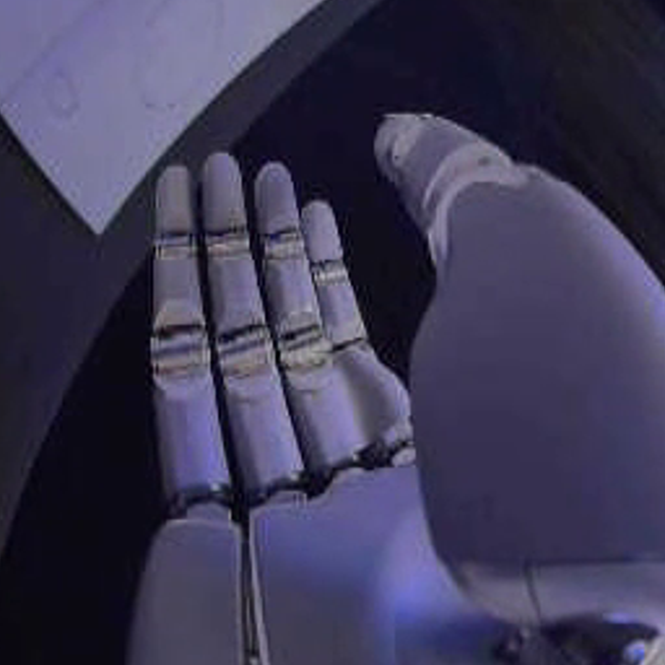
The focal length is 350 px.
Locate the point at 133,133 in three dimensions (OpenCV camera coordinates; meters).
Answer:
(-0.123, -0.086, 0.181)

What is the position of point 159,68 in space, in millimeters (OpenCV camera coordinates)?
(-104, -110, 166)

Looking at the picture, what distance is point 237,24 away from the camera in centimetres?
19.3

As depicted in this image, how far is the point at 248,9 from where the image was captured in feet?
0.625

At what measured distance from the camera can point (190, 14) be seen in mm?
157

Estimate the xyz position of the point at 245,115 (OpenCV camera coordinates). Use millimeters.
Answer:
(-88, -157, 301)

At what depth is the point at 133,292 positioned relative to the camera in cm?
28.0

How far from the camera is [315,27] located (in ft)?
1.031

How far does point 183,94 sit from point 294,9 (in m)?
0.110

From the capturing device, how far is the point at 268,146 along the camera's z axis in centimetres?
30.8

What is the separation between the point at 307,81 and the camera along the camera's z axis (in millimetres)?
322

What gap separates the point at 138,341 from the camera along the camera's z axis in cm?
27.9

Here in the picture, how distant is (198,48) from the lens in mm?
180
